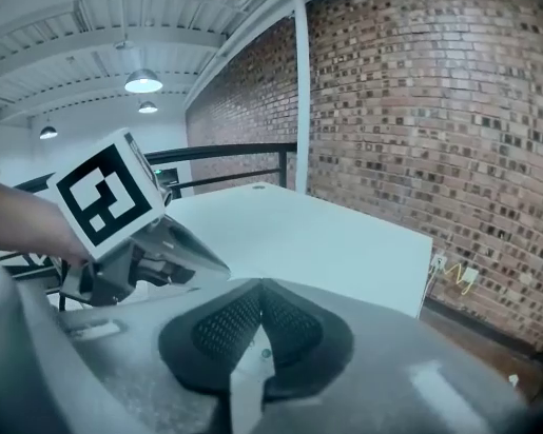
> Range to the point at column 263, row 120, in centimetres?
It's about 166.6 cm away.
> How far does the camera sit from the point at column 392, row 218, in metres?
Roughly 0.959 m from the viewpoint.
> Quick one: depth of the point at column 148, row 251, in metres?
Looks like 0.107 m.
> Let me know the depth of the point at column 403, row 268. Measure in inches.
Looks like 11.1 in.
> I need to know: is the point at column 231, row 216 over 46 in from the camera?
No.
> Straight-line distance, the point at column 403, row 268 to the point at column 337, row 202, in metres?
Approximately 1.057 m.
